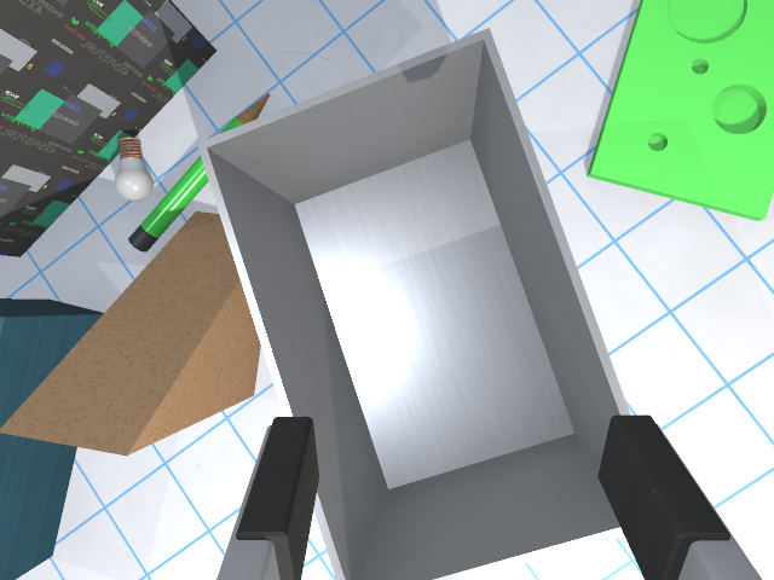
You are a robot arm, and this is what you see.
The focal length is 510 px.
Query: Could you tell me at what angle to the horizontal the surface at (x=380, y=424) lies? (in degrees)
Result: 0°.
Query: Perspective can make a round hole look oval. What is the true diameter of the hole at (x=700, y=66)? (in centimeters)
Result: 0.9 cm.
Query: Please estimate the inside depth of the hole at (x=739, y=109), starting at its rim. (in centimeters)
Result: 0.7 cm.
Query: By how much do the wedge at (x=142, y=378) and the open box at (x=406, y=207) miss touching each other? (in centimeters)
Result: 1.1 cm.
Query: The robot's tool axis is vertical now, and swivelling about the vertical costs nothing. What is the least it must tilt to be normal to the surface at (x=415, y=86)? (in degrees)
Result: 90°.
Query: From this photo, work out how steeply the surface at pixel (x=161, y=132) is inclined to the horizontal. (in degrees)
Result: 0°.
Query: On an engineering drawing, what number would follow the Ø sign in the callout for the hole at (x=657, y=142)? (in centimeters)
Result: 1.1 cm.
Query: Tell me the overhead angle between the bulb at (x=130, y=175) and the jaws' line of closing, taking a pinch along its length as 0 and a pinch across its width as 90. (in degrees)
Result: 83°.
